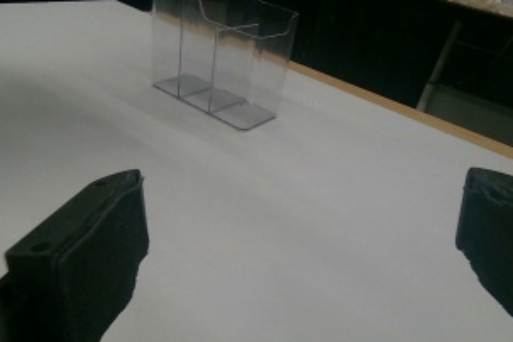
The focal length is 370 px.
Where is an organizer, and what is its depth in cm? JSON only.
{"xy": [222, 39], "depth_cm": 30.6}
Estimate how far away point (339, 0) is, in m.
1.617
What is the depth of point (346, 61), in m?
1.729
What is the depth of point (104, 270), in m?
0.070
